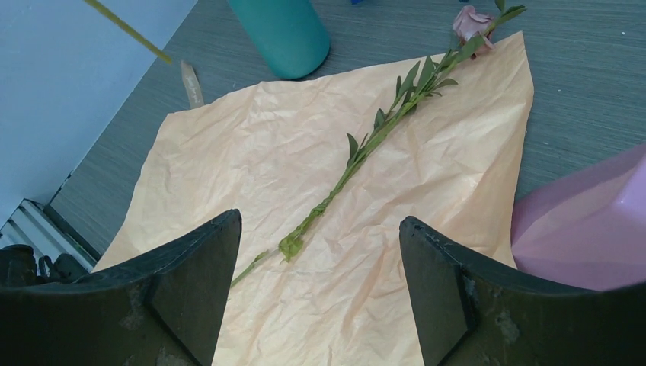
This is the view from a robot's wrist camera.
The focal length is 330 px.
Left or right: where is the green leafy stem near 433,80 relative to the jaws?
Right.
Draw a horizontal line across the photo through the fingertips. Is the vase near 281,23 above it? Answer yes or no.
Yes.
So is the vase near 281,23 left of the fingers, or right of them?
Left.
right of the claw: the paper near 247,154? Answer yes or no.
No.
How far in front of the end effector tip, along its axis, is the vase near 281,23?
Roughly 32.6 cm.
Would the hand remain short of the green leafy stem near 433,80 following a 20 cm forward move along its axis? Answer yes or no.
Yes.
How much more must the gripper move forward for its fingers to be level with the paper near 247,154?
Roughly 23.7 cm.
